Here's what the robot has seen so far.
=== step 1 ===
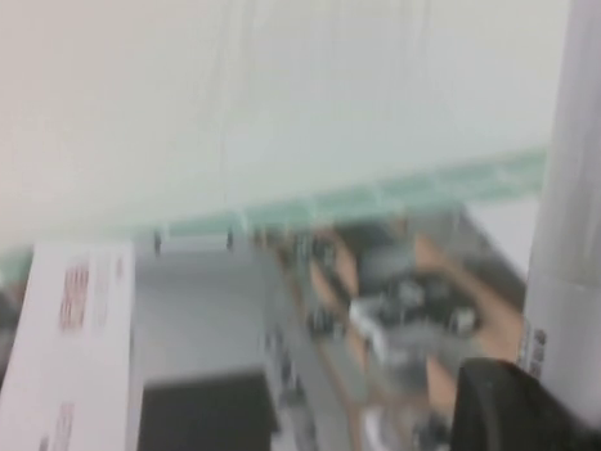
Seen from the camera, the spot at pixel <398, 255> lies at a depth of 513 mm.
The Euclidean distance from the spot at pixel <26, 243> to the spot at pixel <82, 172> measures 60 mm.
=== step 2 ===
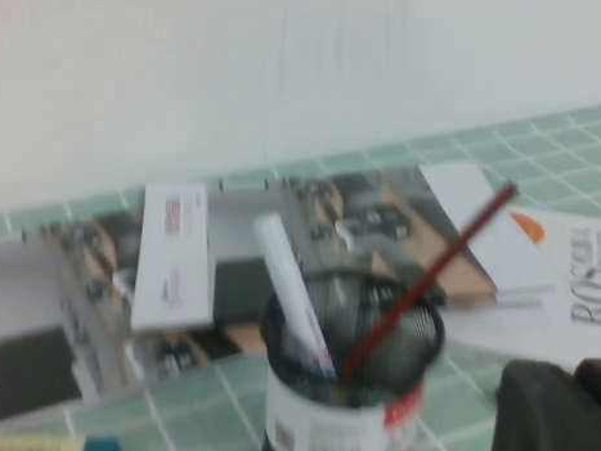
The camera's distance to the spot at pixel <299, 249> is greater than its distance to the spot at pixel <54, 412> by 169 mm.
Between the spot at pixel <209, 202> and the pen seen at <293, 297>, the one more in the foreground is the pen seen at <293, 297>.
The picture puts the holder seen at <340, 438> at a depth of 399 mm.
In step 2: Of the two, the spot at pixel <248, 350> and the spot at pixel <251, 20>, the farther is the spot at pixel <251, 20>.
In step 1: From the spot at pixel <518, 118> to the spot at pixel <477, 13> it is 105 mm.
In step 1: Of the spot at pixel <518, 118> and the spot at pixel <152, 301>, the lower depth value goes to the spot at pixel <152, 301>.
